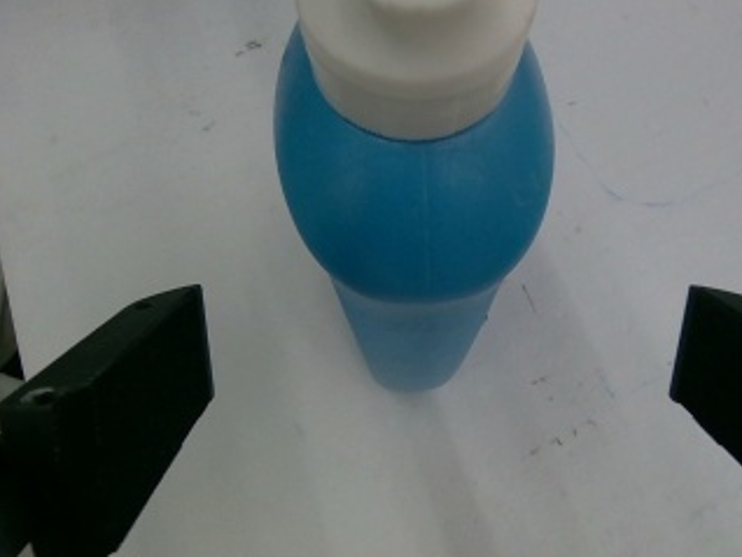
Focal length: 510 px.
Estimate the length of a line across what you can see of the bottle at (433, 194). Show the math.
Real size ≈ 4.7 cm
Opposite edges: (285, 194), (547, 194)
Apparent size = 547 - 285 = 262 px
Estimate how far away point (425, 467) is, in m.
0.224
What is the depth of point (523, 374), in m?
0.236
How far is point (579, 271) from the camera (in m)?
0.251
